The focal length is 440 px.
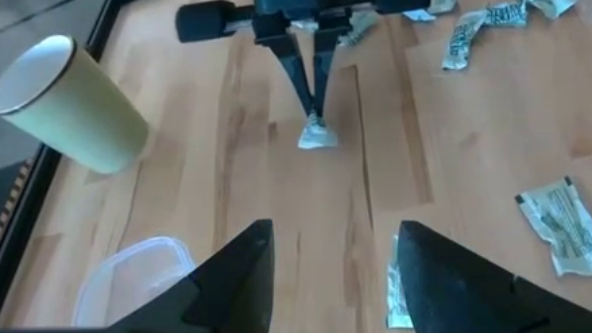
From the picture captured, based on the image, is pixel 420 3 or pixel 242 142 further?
pixel 242 142

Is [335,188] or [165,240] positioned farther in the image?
[165,240]

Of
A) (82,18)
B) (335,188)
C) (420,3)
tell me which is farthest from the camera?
(82,18)

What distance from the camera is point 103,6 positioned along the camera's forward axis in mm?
653

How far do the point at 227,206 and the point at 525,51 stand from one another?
0.266 metres

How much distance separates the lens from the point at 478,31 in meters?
0.360

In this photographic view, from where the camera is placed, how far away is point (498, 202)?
0.278 metres

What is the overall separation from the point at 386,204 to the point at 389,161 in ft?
0.121

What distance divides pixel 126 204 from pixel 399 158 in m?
0.262

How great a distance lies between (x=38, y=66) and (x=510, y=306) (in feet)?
1.404

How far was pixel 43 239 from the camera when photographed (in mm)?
442

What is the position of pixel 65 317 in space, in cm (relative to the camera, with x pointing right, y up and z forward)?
(-19.7, -12.9, 37.3)

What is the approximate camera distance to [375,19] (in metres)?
0.416

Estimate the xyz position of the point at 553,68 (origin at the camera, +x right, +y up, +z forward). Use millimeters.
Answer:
(187, 72, 314)

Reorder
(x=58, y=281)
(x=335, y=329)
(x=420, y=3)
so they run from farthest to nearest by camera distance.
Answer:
(x=58, y=281) → (x=420, y=3) → (x=335, y=329)

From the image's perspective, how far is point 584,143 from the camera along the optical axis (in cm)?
27.6

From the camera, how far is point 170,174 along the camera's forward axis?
418 millimetres

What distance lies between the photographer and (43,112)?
37.2 cm

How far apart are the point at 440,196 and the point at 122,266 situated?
271mm

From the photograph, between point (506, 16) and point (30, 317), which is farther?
point (30, 317)

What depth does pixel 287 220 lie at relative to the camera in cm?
33.6

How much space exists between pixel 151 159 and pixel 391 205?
0.254 m

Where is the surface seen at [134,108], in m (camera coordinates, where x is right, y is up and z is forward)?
(-0.170, 0.061, 0.457)
